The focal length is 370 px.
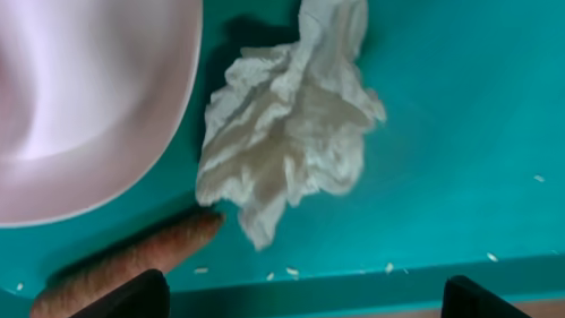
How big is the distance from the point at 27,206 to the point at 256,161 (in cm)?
9.7

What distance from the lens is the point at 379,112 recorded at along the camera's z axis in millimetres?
101

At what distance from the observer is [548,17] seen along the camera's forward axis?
10.4 centimetres

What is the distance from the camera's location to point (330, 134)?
107mm

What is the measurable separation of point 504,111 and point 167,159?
12.7 cm

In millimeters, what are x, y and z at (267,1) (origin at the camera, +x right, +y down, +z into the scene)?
(-4, -46, 108)

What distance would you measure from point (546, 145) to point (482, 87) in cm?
3.9

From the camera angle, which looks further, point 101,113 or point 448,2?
point 101,113

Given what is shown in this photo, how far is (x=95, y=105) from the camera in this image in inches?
5.04

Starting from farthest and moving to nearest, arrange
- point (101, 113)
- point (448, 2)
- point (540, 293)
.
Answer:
point (540, 293)
point (101, 113)
point (448, 2)

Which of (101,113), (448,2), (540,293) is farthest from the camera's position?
(540,293)

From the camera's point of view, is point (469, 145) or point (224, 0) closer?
point (224, 0)

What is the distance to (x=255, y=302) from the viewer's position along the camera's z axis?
0.640ft

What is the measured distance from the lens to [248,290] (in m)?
0.197

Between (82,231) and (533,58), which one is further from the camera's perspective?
(82,231)

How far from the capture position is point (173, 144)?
143 mm

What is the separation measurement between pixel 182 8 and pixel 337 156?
0.193 feet

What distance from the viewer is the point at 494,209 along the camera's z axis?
0.502ft

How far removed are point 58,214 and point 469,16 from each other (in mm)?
156

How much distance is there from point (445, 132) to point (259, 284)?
123 mm

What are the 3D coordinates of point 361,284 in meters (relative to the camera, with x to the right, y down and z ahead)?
(0.041, 0.064, 0.186)

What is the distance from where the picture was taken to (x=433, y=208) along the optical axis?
0.508 feet

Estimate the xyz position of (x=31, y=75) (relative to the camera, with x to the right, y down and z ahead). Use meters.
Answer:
(-0.082, -0.027, 0.125)
